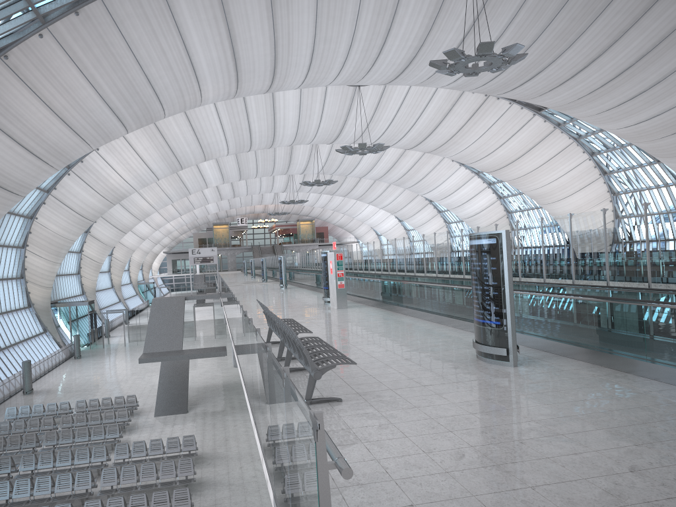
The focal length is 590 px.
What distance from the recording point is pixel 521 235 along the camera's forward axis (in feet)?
41.6

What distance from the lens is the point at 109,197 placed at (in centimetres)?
4569

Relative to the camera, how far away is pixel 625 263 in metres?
9.54

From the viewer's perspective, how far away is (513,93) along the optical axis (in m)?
36.9

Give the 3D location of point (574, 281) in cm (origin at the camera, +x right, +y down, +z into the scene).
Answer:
(440, 52, 1088)

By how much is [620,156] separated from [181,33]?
120ft

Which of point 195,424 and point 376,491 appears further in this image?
point 195,424

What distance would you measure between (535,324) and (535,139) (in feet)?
142

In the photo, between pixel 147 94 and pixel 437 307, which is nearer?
pixel 437 307

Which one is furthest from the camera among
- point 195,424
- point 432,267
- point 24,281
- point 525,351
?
point 24,281

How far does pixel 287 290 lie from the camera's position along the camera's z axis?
3129 cm

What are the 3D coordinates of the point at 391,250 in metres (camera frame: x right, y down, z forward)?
(2.01, -0.11, 21.85)

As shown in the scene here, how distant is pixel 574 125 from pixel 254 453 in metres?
38.6

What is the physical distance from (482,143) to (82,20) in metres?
35.7

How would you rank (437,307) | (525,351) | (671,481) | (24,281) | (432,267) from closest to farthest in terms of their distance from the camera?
(671,481) → (525,351) → (437,307) → (432,267) → (24,281)

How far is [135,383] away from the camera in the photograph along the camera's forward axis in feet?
111

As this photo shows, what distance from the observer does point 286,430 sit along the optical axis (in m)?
3.13

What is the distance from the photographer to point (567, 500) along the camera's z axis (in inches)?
148

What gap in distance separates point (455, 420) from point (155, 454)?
1626cm

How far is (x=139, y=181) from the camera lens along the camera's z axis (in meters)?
46.5

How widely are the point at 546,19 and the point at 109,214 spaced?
46.9 m

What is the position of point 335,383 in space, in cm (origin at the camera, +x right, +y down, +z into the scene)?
(-4, 169, 761)

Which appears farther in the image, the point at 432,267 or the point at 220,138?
the point at 220,138
